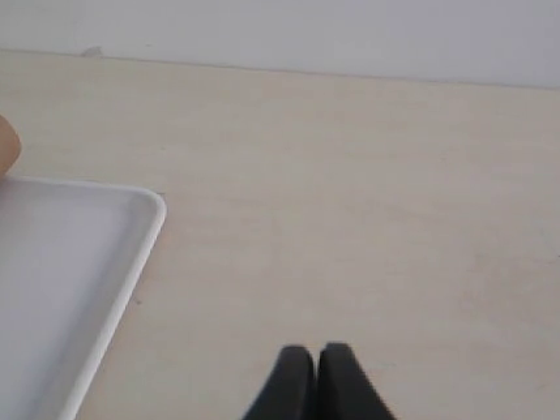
Query: What depth does the camera see the spot at pixel [522, 68] at?
(1) 116 millimetres
(2) 206 millimetres
(3) 645 millimetres
(4) 364 millimetres
Result: (3)
Query: What depth does the camera see the spot at pixel [128, 56] at?
(1) 262 millimetres
(2) 672 millimetres
(3) 420 millimetres
Result: (2)
Query: What depth does the camera see the spot at pixel [274, 148] at?
(1) 362 millimetres
(2) 243 millimetres
(3) 539 millimetres
(4) 804 millimetres
Result: (3)
Query: What depth does the camera see the spot at pixel [401, 61] at?
(1) 1146 millimetres
(2) 650 millimetres
Result: (2)
Query: What depth does the camera see the spot at pixel [131, 200] at?
(1) 458 millimetres
(2) 918 millimetres
(3) 324 millimetres
(4) 649 millimetres
Result: (1)
